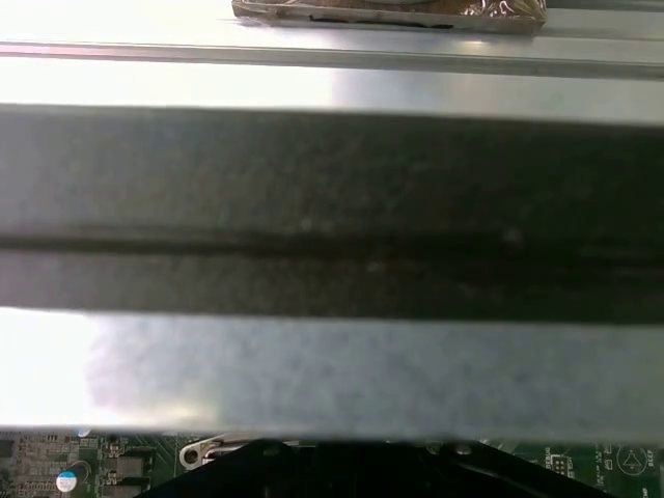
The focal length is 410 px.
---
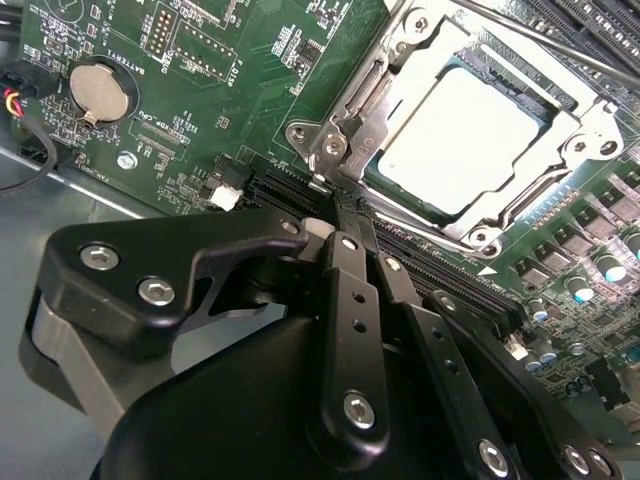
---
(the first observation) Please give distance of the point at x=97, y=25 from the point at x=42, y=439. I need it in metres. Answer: 0.198m
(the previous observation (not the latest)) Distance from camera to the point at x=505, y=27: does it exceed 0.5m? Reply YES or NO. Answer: NO
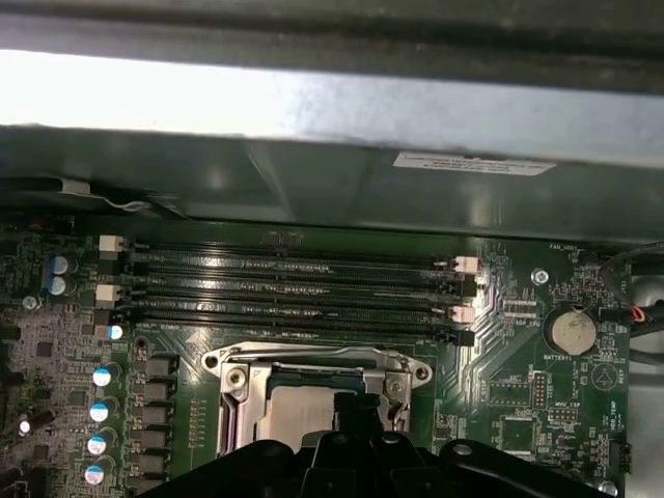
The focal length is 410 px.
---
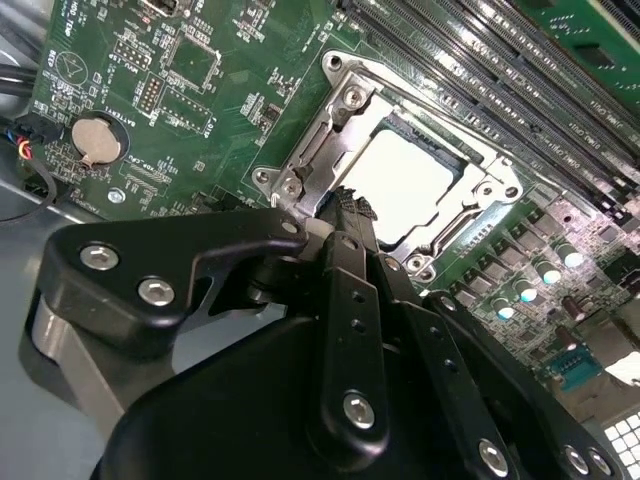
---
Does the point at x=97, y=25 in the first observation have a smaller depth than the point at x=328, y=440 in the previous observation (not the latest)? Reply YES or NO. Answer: NO
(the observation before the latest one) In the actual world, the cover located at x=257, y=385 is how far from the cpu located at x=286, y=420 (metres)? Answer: 0.019m
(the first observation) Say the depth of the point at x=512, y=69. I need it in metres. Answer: 0.214m
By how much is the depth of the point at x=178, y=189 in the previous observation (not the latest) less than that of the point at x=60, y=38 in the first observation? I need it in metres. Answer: 0.060m
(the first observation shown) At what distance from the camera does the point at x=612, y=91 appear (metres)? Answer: 0.215m
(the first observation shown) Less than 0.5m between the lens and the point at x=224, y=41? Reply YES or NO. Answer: YES
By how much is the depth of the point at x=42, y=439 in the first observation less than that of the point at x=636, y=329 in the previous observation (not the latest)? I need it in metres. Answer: 0.035m
